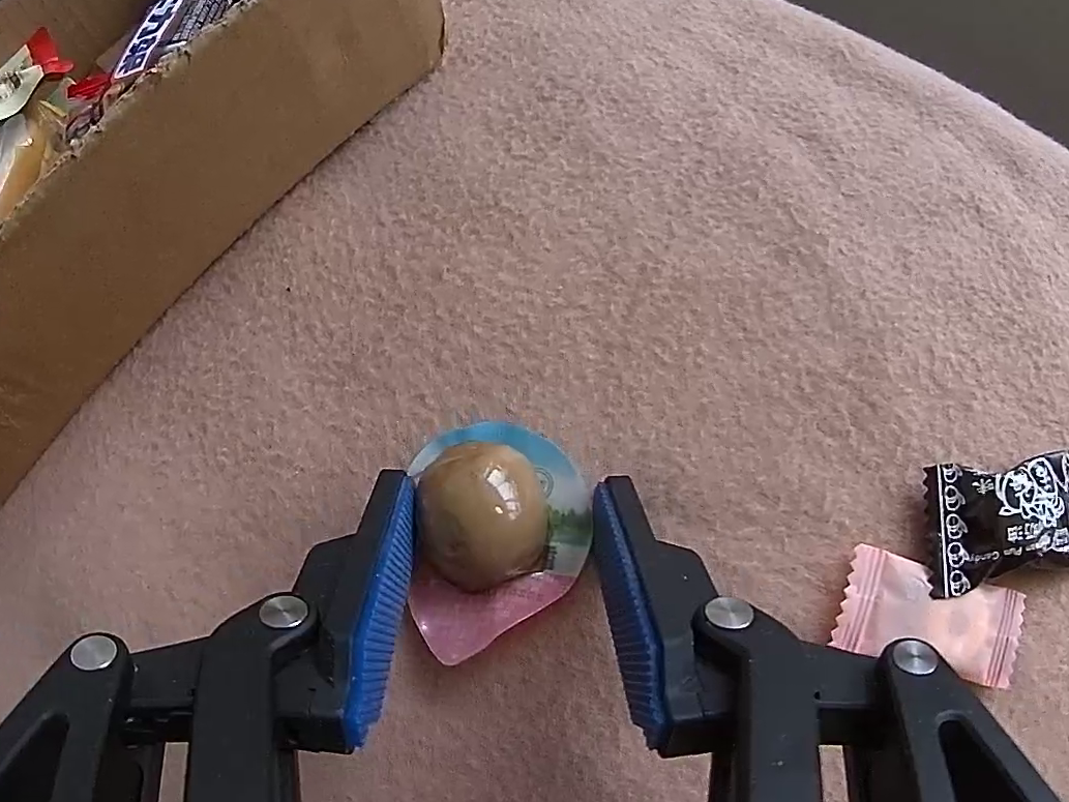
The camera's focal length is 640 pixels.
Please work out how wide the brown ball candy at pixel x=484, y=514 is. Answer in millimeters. 24 mm
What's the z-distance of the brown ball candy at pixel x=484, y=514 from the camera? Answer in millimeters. 109 mm
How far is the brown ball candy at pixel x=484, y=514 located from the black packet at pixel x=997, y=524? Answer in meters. 0.104 m
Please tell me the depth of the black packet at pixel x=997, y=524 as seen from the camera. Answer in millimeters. 95 mm
